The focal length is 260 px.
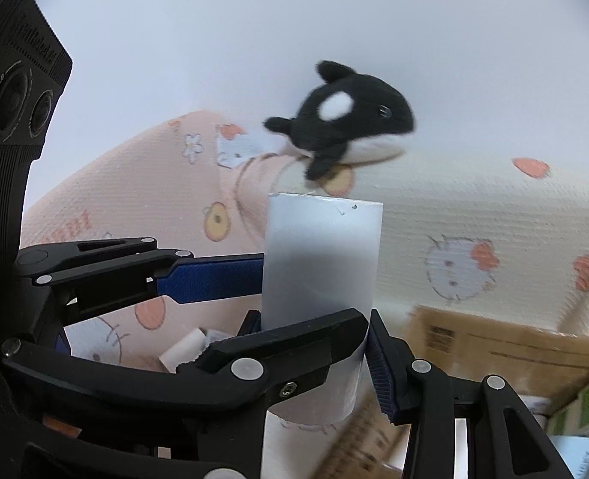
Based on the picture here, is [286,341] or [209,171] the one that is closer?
[286,341]

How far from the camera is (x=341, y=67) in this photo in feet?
1.020

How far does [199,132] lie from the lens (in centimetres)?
49.3

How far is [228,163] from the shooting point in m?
0.513

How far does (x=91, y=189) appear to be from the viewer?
370 millimetres

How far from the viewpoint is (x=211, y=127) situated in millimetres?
502

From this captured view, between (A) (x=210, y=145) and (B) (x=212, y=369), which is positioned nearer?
(B) (x=212, y=369)

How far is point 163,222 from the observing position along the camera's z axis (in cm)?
47.3

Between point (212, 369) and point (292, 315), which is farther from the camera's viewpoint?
point (292, 315)

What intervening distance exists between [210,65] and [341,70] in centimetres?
29.2

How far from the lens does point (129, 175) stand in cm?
41.7

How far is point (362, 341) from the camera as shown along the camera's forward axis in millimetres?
100

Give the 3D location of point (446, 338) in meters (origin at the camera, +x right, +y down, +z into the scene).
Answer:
(0.128, 0.084, 0.187)

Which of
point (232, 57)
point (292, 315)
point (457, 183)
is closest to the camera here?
point (292, 315)

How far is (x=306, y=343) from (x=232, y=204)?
438 millimetres

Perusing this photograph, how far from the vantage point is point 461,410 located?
58mm

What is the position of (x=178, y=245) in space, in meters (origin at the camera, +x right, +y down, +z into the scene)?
(-0.234, 0.011, 0.495)

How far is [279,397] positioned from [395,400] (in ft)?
0.116

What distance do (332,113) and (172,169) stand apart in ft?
1.095

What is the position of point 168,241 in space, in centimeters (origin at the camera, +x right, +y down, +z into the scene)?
(-25.2, 0.2, 48.4)

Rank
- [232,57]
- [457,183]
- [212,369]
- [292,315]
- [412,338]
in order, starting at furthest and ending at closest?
1. [232,57]
2. [457,183]
3. [412,338]
4. [292,315]
5. [212,369]

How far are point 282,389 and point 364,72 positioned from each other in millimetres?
450

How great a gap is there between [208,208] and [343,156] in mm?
290
